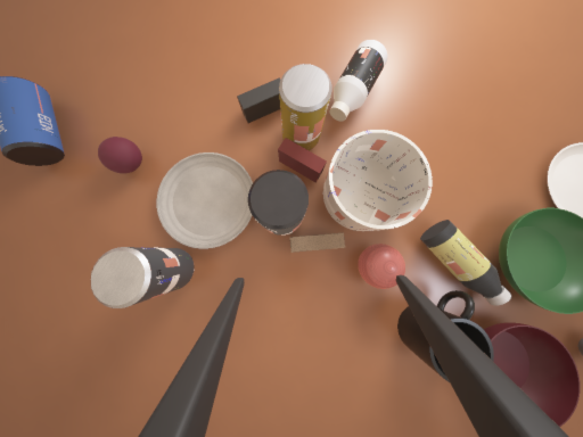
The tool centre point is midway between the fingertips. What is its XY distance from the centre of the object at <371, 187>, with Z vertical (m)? 0.15
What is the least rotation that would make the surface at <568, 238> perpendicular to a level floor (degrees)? 48
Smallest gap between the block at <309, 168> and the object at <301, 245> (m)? 0.09
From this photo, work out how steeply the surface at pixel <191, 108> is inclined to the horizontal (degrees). 0
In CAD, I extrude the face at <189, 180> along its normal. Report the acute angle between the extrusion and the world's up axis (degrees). 1
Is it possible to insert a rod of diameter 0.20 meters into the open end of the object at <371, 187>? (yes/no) No
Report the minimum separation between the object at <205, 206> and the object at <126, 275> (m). 0.01
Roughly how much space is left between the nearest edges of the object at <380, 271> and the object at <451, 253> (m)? 0.05
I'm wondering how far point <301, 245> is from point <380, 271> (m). 0.12
